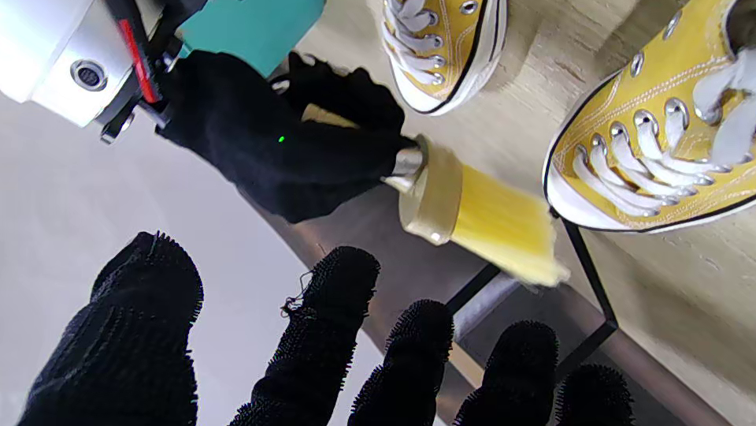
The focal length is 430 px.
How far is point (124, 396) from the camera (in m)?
0.061
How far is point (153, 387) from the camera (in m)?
0.064
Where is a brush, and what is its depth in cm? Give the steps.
Location: (480, 214)
Endpoints: (393, 172), (554, 255)
Size in the image = sqrt((554 - 393)^2 + (255 - 172)^2) = 181 px
True size: about 9.1 cm
Distance = focal length * true size / size in the image = 430 * 9.1 / 181 = 21.6 cm
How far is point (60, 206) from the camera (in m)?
0.699
